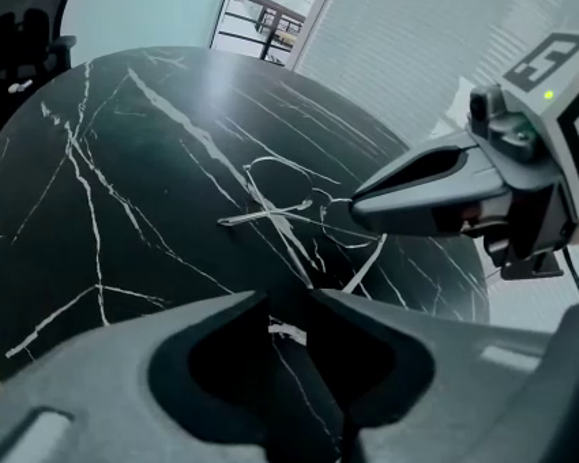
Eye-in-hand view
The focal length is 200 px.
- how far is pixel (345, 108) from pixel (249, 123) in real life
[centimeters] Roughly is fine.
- My estimate is 36 cm.
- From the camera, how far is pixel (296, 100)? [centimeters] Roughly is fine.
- 37 cm, roughly.
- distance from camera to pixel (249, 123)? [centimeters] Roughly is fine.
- It's 25 cm away.
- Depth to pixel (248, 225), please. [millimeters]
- Roughly 164 mm.
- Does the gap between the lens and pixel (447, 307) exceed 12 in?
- No
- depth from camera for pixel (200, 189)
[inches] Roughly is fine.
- It's about 6 in away.
